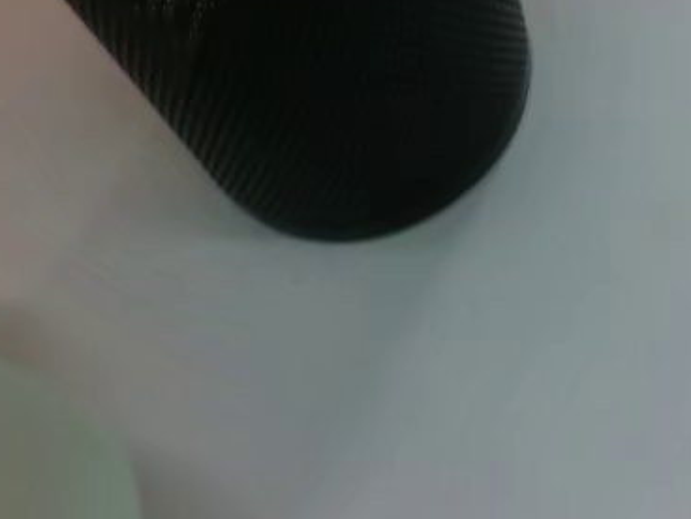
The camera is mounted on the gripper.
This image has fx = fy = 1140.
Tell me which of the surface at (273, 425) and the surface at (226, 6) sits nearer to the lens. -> the surface at (226, 6)
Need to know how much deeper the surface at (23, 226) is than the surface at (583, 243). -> 39 millimetres
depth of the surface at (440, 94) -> 212 millimetres
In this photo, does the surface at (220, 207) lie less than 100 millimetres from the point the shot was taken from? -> no
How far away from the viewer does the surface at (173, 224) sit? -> 263 millimetres
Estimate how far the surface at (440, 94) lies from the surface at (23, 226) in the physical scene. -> 115 millimetres
